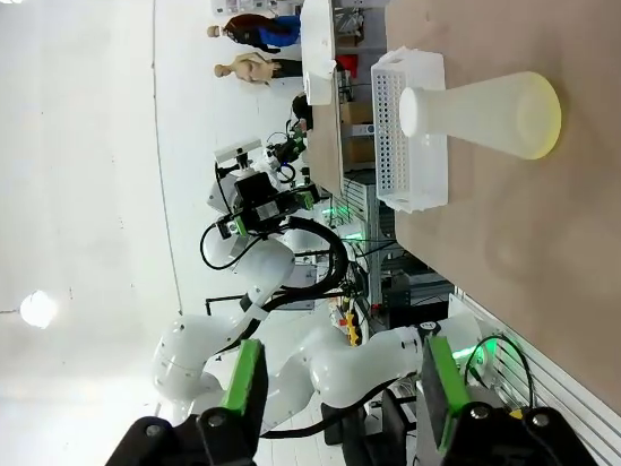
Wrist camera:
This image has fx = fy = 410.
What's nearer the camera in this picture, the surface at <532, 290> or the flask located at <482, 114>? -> the flask located at <482, 114>
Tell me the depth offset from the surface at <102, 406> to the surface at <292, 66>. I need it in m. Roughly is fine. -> about 1.0 m
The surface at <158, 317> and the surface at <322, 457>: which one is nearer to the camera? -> the surface at <322, 457>
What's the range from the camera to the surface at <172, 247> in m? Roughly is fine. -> about 4.9 m
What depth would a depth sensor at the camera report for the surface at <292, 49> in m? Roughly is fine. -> about 4.7 m
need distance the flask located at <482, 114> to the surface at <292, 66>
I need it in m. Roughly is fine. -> about 4.7 m
